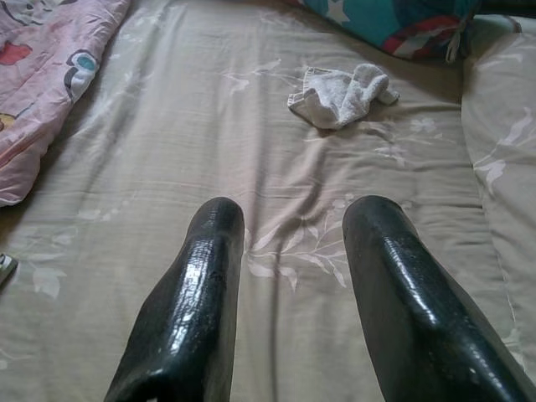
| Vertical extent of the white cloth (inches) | 1.5 |
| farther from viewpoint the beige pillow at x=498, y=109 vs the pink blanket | pink blanket |
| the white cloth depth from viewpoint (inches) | 22.8 |
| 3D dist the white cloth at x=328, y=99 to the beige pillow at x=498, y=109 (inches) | 10.0 |
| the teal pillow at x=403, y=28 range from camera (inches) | 24.4 |
